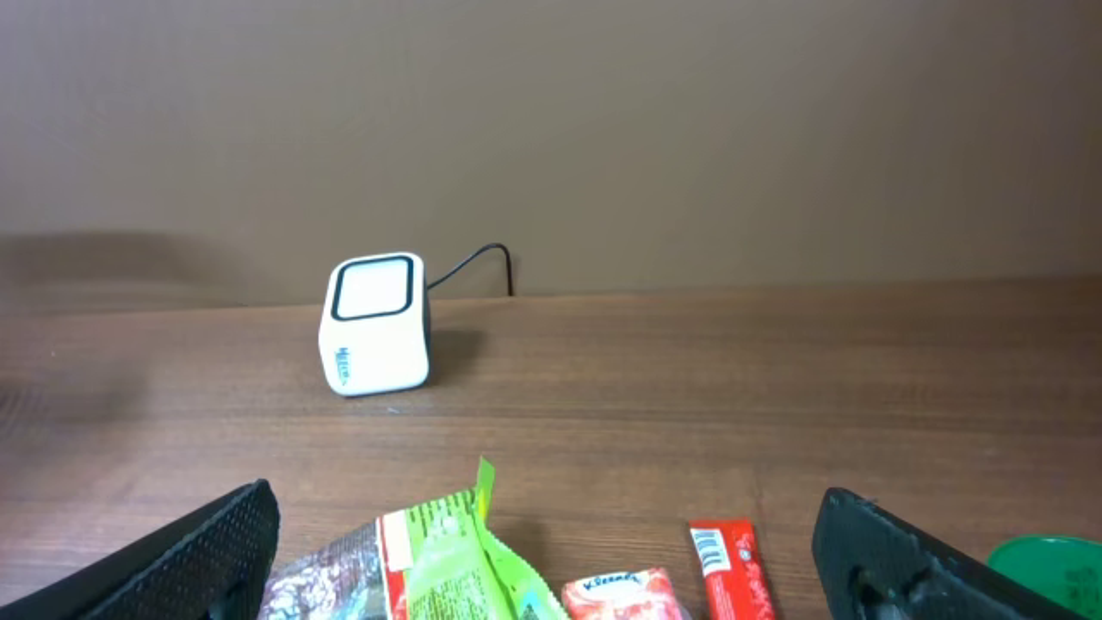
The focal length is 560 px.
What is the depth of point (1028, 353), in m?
0.44
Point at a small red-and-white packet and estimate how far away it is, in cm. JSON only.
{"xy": [725, 541], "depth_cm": 30.3}
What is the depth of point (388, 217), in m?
0.63
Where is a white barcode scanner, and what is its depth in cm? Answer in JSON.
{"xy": [372, 334], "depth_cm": 47.0}
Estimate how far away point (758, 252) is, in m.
0.59
